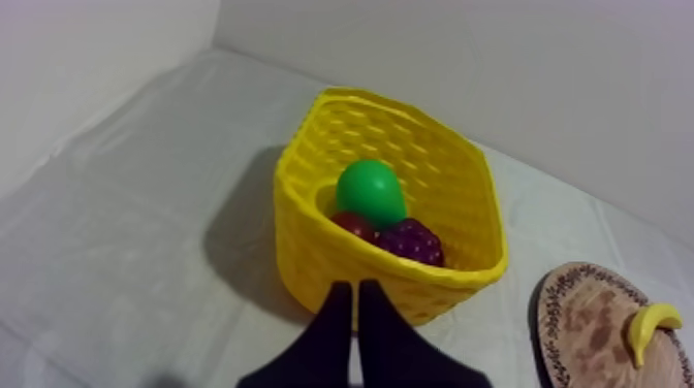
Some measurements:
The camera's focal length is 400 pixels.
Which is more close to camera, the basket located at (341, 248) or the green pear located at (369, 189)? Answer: the basket
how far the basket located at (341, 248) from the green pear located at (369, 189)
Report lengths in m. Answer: 0.143 metres
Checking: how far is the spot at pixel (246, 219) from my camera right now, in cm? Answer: 39.1 centimetres
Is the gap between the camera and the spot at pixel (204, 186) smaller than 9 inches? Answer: no
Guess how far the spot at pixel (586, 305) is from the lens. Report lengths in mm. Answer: 438 millimetres
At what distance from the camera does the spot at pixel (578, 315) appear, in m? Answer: 0.421 metres
